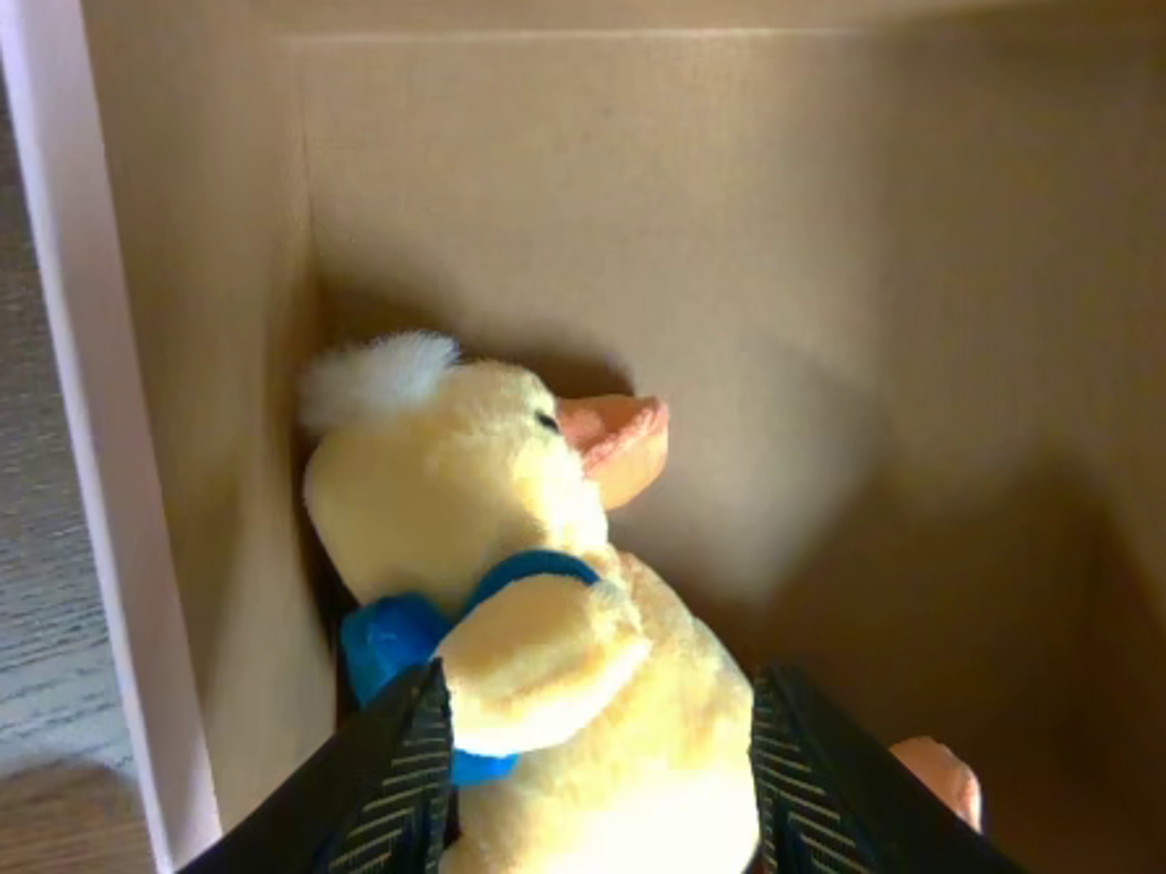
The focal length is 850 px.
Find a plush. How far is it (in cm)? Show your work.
Pixel: (468, 470)
Opposite edges: (347, 659), (661, 580)
Size in pixels = √((661 − 347)² + (659 − 580)²) = 324 px
True size ≈ 5.6 cm
Distance from the camera = focal length × true size ÷ size in pixels = 850 × 5.6 ÷ 324 = 14.7 cm
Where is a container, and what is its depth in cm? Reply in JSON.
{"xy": [966, 199], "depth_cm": 18.8}
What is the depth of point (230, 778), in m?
0.100
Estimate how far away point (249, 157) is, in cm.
13.1
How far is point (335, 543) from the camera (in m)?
0.144
